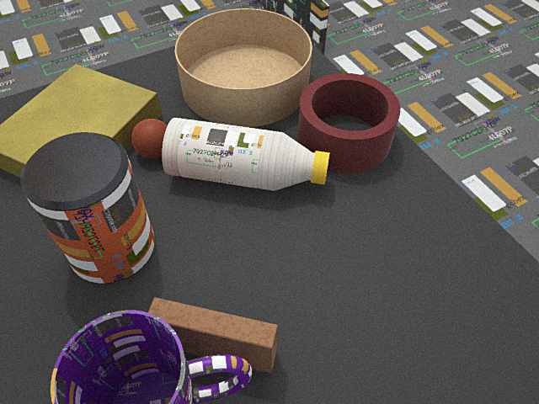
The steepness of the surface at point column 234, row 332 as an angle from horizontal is 0 deg.
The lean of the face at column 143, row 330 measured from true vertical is 2 deg.
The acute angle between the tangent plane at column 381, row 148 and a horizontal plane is 90 deg.
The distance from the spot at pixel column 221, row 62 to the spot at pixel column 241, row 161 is 8.2 in.
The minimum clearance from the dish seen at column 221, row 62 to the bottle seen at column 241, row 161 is 1.5 in.
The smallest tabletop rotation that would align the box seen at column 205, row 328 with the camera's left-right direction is 13 deg.
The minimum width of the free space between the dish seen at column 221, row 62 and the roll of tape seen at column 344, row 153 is 0.7 in.
